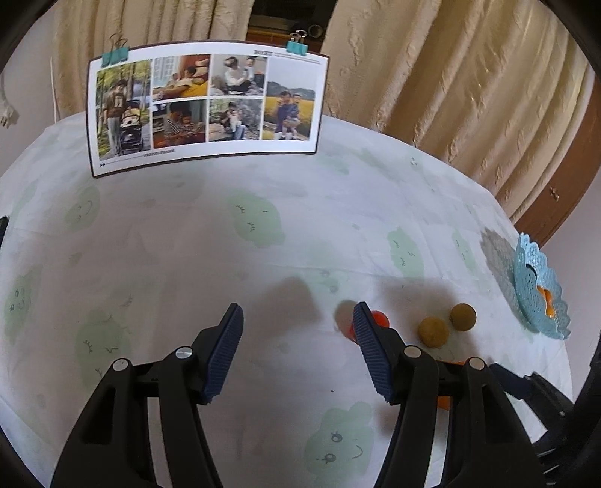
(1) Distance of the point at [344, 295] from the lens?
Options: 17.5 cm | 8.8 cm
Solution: 17.5 cm
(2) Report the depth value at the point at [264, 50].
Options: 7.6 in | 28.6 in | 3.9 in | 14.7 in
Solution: 7.6 in
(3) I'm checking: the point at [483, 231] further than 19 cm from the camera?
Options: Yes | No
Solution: Yes
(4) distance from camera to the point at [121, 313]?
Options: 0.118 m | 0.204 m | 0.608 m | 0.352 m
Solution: 0.118 m
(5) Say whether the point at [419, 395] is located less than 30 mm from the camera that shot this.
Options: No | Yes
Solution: No
